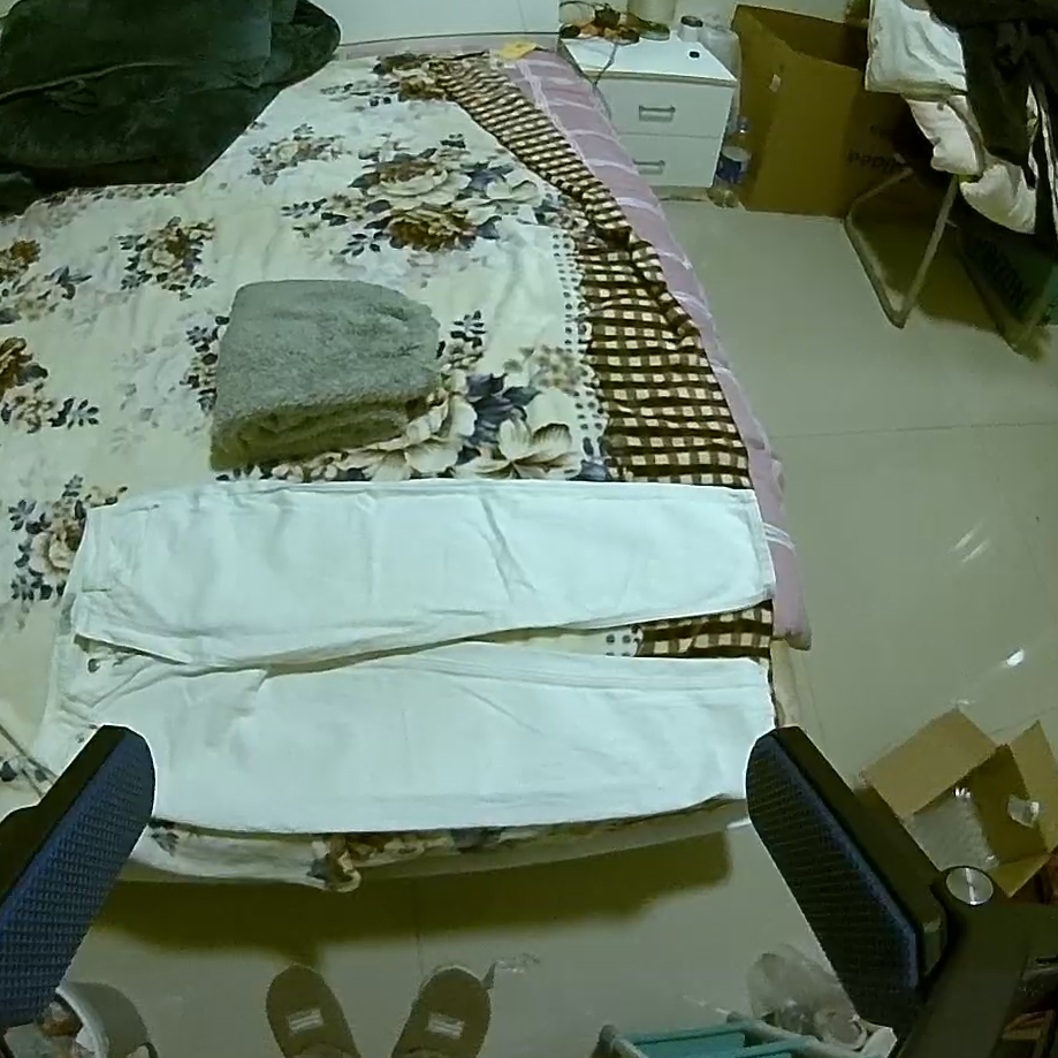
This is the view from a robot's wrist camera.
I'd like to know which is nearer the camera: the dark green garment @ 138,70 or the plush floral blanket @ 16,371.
The plush floral blanket is nearer.

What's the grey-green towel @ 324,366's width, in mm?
I'd put it at 288 mm.

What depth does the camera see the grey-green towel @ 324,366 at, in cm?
The camera is 86.8 cm from the grey-green towel @ 324,366.

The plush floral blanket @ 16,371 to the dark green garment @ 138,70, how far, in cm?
My estimate is 80.9 cm.

